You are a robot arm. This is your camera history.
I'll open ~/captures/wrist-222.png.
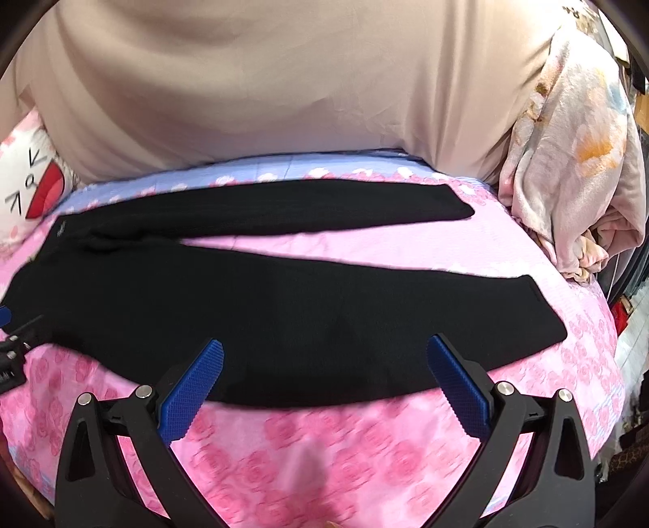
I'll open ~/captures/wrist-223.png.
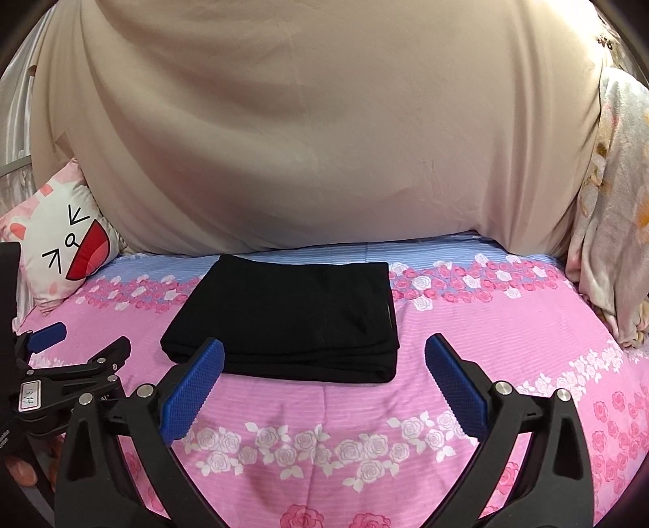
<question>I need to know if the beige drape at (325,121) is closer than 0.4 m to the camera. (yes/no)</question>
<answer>Yes</answer>
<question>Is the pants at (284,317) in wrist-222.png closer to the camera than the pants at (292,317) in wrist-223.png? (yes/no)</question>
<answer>Yes</answer>
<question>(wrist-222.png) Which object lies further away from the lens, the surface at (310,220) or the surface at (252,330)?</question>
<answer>The surface at (310,220)</answer>
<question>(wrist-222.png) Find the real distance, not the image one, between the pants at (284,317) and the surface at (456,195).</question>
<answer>0.409 m</answer>
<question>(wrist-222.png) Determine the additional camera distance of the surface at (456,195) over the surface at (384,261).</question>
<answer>0.140 m</answer>
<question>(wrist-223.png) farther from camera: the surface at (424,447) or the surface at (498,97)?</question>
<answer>The surface at (498,97)</answer>
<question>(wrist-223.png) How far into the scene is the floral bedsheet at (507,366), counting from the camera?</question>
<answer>0.241 m</answer>
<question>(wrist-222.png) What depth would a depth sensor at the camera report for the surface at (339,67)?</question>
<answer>0.343 m</answer>
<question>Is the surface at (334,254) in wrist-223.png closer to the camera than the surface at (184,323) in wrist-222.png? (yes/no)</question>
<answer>No</answer>
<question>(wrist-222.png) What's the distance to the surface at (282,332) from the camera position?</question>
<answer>0.208 m</answer>
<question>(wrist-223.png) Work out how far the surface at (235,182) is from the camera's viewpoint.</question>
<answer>0.388 m</answer>
